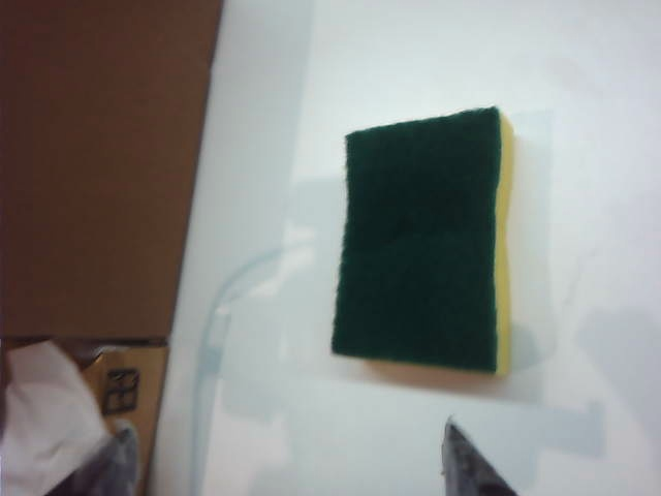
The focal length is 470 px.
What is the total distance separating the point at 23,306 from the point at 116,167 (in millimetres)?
85

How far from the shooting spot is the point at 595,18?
20.1cm

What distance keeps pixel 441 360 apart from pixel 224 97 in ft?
0.736

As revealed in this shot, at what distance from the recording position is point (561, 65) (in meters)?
0.205

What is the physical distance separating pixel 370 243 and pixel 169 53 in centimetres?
18.4

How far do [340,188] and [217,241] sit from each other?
0.090 meters

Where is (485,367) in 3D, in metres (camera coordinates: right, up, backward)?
(0.055, -0.044, -0.172)

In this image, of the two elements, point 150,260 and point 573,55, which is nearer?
point 573,55

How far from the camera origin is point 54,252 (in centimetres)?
23.3

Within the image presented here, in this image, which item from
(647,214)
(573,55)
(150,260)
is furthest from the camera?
(150,260)

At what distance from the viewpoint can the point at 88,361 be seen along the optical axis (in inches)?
9.78

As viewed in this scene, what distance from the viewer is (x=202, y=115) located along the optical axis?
0.312 meters

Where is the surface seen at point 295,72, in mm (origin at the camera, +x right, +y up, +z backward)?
(-24, 104, -283)

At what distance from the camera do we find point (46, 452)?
24.2 cm

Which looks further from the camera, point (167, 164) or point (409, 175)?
point (167, 164)

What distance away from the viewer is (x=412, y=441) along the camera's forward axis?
209 mm

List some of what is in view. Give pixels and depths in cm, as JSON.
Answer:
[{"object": "sponge", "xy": [425, 253], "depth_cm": 19.2}]

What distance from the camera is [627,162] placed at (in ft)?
0.609
